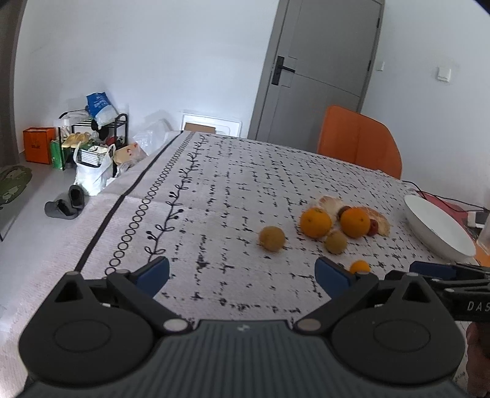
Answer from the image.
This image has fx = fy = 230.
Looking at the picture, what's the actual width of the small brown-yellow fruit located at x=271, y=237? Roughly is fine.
3 cm
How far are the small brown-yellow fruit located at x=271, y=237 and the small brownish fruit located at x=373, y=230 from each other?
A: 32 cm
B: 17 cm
B
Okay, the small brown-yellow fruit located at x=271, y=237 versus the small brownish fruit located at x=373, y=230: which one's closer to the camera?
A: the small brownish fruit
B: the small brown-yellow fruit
B
